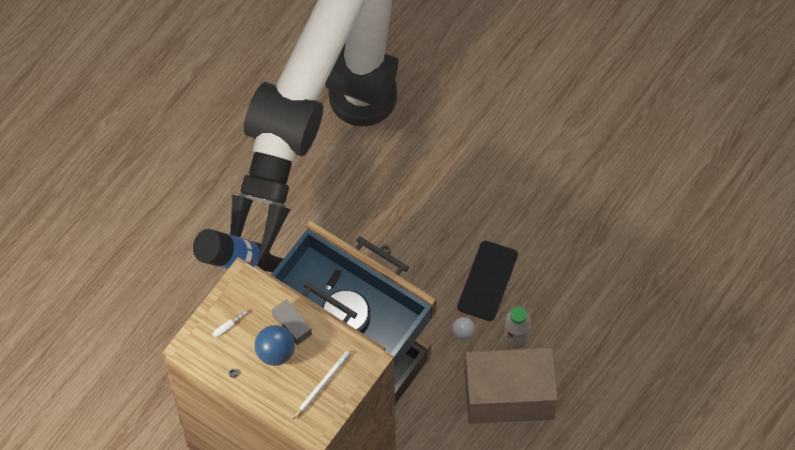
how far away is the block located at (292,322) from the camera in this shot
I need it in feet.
The depth is 12.2 feet.
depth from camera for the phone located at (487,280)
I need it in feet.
The camera is 14.0 feet from the phone located at (487,280).
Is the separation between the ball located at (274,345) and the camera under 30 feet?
yep
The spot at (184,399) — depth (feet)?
That's 12.7 feet.
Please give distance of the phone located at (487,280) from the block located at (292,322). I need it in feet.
Roughly 2.1 feet.
